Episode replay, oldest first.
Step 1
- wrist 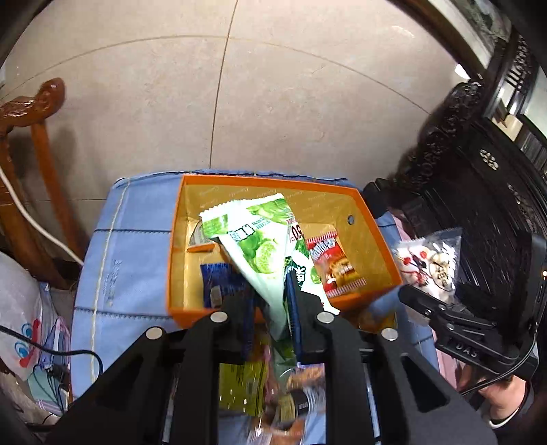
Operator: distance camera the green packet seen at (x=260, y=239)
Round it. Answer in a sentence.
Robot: That's 11 cm.
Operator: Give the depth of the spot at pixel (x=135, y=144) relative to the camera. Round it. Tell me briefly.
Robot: Around 36 cm.
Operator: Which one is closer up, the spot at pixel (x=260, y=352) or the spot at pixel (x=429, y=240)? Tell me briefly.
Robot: Looks like the spot at pixel (x=429, y=240).
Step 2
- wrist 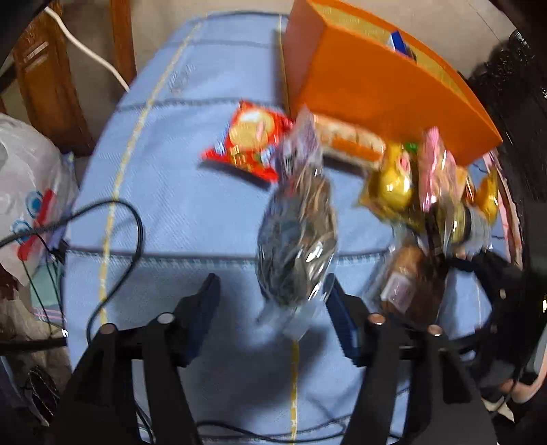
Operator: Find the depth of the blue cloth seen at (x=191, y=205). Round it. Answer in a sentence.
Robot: It's roughly 16 cm from the lens.
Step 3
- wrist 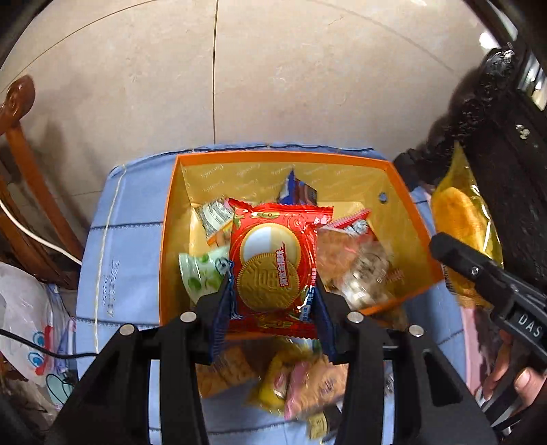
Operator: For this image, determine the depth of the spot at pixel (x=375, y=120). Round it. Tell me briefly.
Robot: Depth: 36 cm.
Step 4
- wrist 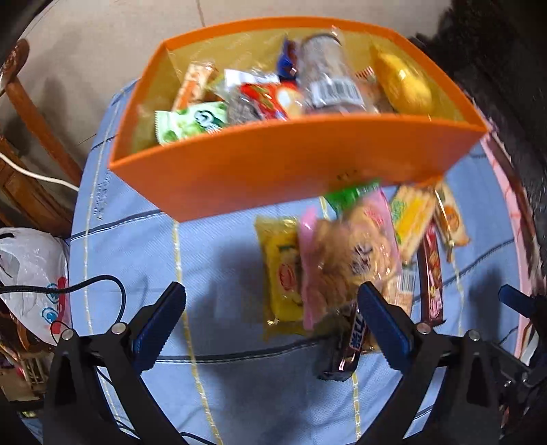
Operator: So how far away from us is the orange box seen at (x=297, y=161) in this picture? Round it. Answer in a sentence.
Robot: The depth is 14 cm.
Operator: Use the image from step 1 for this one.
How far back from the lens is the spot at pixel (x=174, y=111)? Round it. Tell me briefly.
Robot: 33 cm, roughly.
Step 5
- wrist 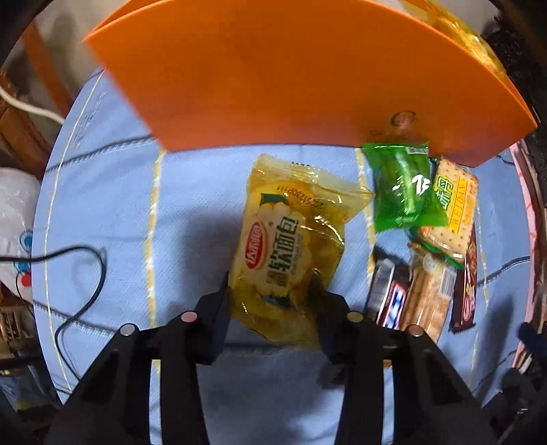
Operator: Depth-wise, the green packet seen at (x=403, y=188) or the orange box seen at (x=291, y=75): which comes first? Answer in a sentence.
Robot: Pretty sure it's the orange box.
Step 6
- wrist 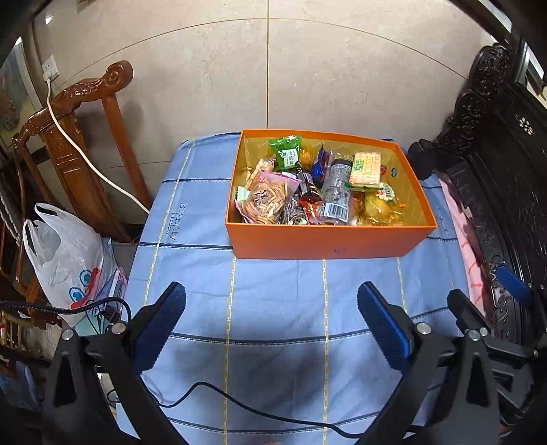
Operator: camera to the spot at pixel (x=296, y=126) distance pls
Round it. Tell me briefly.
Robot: 49 cm, roughly.
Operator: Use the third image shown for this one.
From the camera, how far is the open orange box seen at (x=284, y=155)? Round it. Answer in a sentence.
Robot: It's 27 cm away.
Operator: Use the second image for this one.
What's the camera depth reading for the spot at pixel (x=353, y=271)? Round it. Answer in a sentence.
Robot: The spot at pixel (x=353, y=271) sits about 17 cm away.
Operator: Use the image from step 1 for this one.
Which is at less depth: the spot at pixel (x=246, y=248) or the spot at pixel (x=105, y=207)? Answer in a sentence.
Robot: The spot at pixel (x=246, y=248) is in front.
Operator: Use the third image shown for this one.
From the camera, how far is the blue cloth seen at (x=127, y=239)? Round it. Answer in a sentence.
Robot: Its depth is about 29 cm.
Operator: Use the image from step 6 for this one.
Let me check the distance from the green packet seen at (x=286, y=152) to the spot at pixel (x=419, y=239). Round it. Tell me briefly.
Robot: Roughly 28 cm in a straight line.
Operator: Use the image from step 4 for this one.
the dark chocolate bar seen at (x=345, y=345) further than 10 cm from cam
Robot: Yes
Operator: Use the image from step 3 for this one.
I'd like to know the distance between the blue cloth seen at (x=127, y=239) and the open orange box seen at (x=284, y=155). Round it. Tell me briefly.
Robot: Just about 28 cm.
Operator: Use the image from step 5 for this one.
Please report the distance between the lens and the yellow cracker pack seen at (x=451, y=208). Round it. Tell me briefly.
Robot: Around 12 cm.
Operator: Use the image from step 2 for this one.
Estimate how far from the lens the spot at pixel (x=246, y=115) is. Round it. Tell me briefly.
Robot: Maybe 16 cm.
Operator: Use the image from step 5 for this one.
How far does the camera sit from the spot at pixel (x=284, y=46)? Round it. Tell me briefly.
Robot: 6 cm from the camera.
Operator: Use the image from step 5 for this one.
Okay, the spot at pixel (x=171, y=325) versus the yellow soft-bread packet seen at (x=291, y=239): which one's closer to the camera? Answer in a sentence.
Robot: The spot at pixel (x=171, y=325) is closer to the camera.
